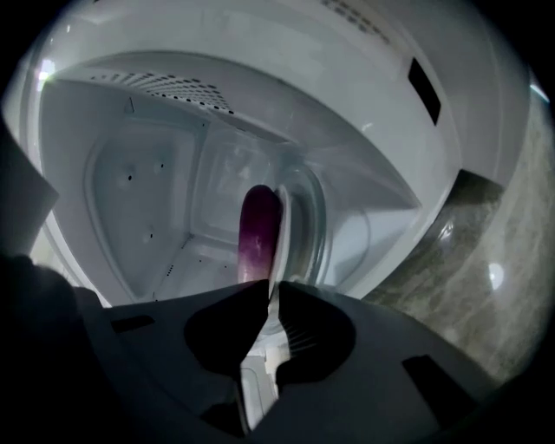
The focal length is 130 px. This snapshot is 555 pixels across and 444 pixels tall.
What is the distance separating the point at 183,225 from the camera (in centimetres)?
27.2

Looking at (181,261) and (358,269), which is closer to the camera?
(358,269)

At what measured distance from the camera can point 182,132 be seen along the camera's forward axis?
0.566 ft

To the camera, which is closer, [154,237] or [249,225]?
[249,225]

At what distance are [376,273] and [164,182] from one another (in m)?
0.287

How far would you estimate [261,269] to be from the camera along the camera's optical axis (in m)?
0.120

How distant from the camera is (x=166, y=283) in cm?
19.2

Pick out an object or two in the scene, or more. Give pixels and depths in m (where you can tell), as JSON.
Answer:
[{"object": "glass turntable", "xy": [313, 226]}, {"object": "thin pale plate", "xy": [284, 228]}, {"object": "purple eggplant", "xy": [258, 230], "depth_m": 0.121}]

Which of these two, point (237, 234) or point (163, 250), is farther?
point (237, 234)

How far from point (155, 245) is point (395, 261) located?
31.6cm

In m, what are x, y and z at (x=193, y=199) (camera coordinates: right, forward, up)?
(-0.198, 0.282, 0.049)

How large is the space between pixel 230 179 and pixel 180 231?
0.550 ft

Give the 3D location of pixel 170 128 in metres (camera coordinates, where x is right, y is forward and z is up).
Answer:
(-0.160, 0.142, 0.137)

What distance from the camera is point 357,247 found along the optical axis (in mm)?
77

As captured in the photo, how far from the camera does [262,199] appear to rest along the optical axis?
0.416 feet

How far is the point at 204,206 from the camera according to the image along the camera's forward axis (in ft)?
0.987

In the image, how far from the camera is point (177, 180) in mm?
210

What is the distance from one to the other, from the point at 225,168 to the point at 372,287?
0.314 meters
